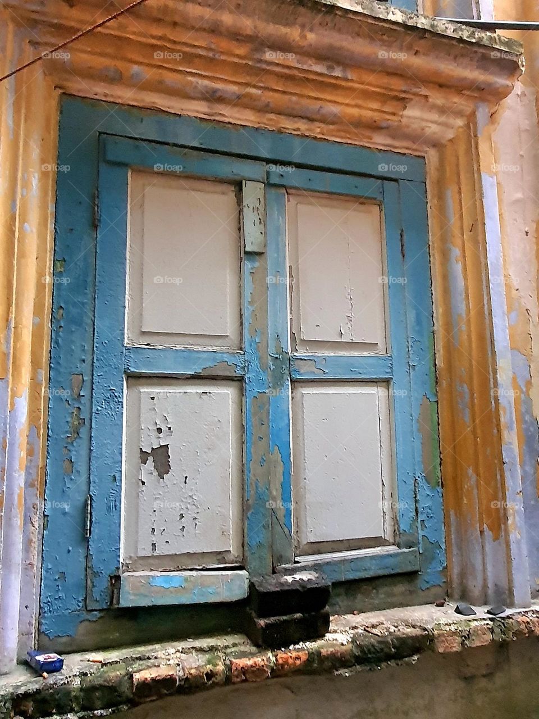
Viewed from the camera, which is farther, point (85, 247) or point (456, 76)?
point (456, 76)

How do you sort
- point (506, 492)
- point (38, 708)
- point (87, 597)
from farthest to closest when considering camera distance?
point (506, 492), point (87, 597), point (38, 708)

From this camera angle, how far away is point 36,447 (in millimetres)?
1467

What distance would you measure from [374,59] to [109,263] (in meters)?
1.15

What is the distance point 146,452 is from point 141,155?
0.95 m

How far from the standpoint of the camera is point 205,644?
1488 millimetres

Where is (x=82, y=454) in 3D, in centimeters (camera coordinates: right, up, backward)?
(-55, -28, -152)

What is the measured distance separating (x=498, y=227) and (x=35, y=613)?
1.98 metres

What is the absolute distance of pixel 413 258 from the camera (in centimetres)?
200

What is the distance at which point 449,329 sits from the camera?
6.52ft

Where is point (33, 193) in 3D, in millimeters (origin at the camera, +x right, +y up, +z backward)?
(-681, 480, -1504)

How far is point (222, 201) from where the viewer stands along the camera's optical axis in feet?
5.89

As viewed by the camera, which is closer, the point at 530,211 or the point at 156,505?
the point at 156,505

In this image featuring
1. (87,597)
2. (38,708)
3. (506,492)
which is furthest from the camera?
(506,492)

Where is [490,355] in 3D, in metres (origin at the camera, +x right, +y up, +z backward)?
(0.80, 0.02, -1.87)

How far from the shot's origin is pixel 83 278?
159cm

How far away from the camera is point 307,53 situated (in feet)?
5.72

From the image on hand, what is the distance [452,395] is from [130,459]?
118 cm

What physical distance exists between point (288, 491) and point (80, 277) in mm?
944

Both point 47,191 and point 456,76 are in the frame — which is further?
point 456,76

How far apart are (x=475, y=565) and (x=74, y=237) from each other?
1.73m

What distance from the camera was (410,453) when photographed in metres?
1.87

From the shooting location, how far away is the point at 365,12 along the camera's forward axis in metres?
1.72
